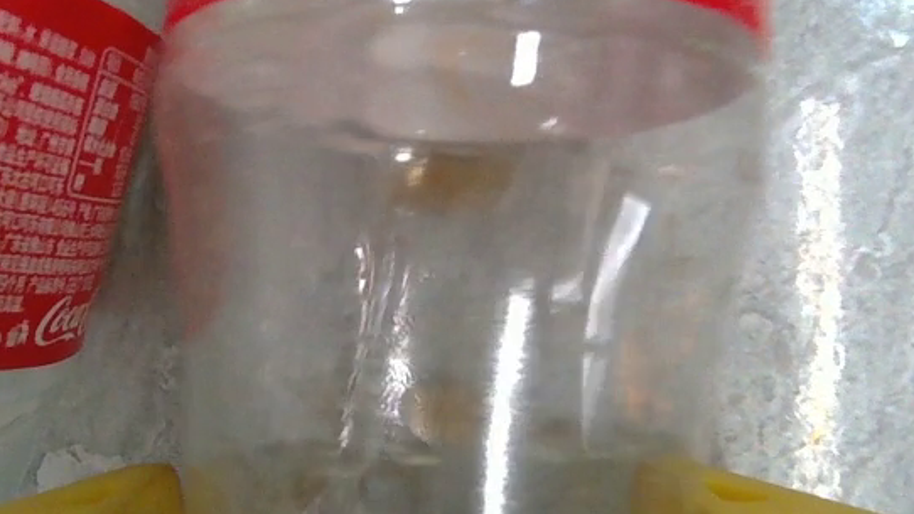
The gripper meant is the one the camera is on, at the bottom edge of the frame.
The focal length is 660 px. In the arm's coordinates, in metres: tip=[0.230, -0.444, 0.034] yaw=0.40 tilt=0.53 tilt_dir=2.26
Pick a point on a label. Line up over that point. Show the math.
Label: at (0, 81)
Going straight down, the gripper lands at: (419, 475)
Offset right in the picture ≈ -0.036 m
Offset up in the picture ≈ 0.051 m
Picture right, in the arm's axes = (cos(yaw), sin(yaw)) = (cos(0.40), sin(0.40)) = (0.921, 0.389)
Picture up, in the arm's axes = (-sin(yaw), cos(yaw)) = (-0.389, 0.921)
Move = offset right * picture right + offset up * picture up = -0.036 * (0.921, 0.389) + 0.051 * (-0.389, 0.921) = (-0.053, 0.033) m
New position = tip + move = (0.230, -0.444) + (-0.053, 0.033) = (0.177, -0.411) m
Distance to move = sqrt((-0.053)^2 + 0.033^2) = 0.062 m
Lined up before the move (within 0.02 m)? 0.062 >= 0.02, so no
